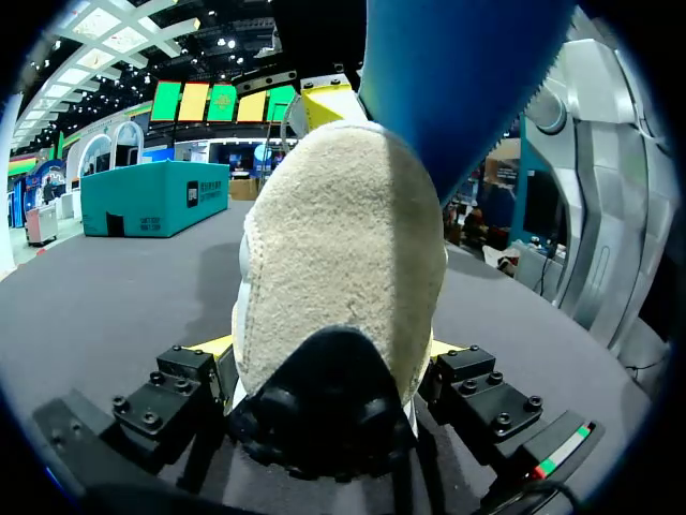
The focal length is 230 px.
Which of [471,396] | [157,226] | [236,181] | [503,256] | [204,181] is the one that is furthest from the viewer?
[236,181]

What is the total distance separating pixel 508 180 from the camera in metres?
2.90

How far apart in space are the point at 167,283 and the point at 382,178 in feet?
0.78

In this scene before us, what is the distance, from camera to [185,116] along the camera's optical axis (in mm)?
4257

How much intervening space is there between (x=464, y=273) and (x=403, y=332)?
12.60 inches

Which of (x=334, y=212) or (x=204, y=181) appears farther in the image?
(x=204, y=181)

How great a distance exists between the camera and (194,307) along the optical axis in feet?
0.55

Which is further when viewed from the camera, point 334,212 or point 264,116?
point 264,116

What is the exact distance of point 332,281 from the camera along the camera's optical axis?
0.06 metres

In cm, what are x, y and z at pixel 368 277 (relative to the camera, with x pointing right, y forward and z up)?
(1.0, 6.5, -0.6)

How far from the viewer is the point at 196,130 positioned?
4.53 meters

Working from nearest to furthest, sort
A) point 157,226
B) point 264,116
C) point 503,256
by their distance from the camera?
point 157,226 → point 503,256 → point 264,116

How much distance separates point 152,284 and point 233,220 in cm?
34.9

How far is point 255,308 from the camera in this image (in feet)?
0.21

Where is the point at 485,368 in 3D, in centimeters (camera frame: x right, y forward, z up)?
(6.3, 7.1, -4.7)

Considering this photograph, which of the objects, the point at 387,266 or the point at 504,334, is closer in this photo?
the point at 387,266

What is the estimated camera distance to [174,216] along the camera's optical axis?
343mm

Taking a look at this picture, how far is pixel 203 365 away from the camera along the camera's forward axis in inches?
2.82

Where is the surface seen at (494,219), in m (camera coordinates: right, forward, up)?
(2.846, 3.245, 0.637)

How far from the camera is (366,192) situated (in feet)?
0.22

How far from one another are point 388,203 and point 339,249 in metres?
0.02

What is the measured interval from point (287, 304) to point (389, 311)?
0.098ft

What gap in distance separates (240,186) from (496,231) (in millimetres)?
4010
